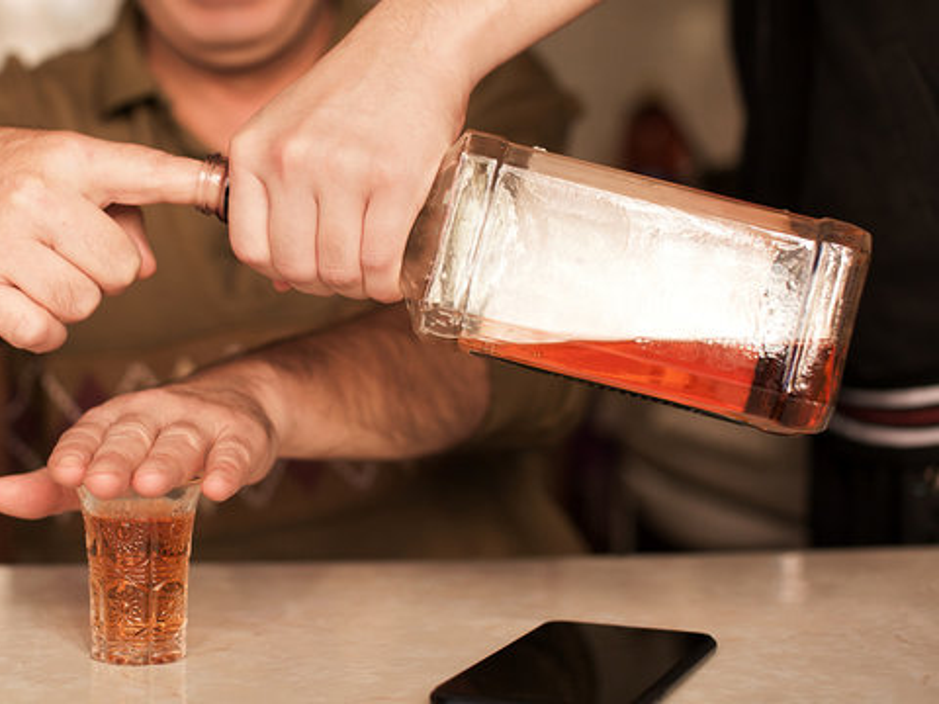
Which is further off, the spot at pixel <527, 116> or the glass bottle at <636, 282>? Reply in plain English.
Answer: In terms of distance to the camera, between the spot at pixel <527, 116> and the glass bottle at <636, 282> the larger belongs to the spot at pixel <527, 116>.
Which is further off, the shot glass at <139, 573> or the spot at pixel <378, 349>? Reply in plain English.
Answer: In terms of distance to the camera, between the shot glass at <139, 573> and the spot at pixel <378, 349> the larger belongs to the spot at pixel <378, 349>.
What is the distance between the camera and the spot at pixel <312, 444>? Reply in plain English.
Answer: The camera sees the spot at pixel <312, 444> at a depth of 103.8 centimeters.
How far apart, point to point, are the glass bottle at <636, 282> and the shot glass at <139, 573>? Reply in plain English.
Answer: The distance separating the glass bottle at <636, 282> and the shot glass at <139, 573> is roughly 24.9 centimeters.
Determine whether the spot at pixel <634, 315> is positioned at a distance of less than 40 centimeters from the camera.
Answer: no
